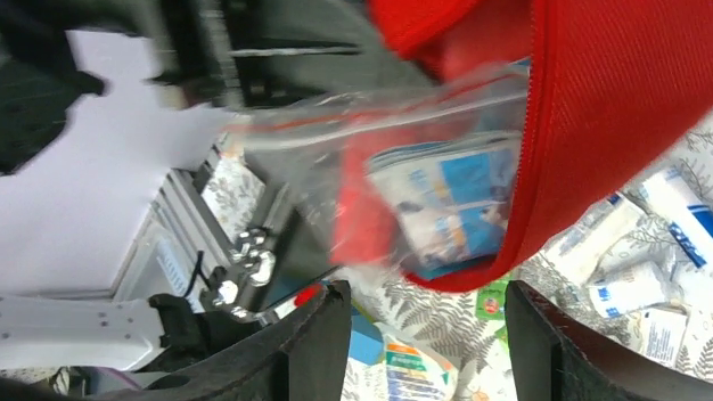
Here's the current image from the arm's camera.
Left or right of the claw is the red pouch at (645, 30)?
right
Forward distance along the tool axis, fingertips to the red pouch at (645, 30) (millimeters)? Roughly is fine. Digits only.
35
